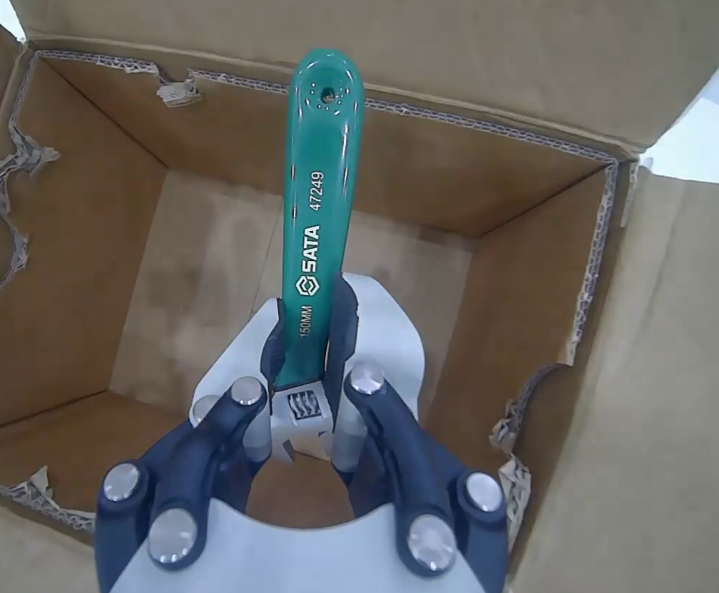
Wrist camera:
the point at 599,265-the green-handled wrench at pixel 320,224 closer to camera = The green-handled wrench at pixel 320,224
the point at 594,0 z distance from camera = 103 millimeters
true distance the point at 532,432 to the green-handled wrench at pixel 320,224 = 140 millimeters
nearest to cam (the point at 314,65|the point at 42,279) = The point at 314,65
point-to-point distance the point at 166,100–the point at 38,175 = 91 millimeters
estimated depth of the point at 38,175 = 170 millimeters
